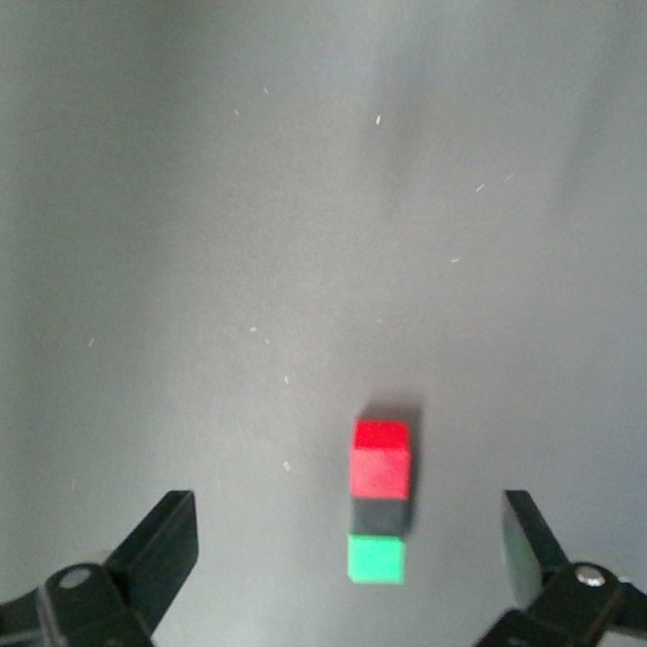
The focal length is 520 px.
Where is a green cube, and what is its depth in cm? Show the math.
Pixel: (376, 556)
Edges: (348, 558), (405, 558)
Apparent size = 405 - 348 = 57 px
Physical size: about 4.1 cm
Depth = focal length * physical size / apparent size = 520 * 4.1 / 57 = 37.4 cm
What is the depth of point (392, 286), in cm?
32.9
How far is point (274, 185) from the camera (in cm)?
30.9
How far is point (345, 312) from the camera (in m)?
0.334
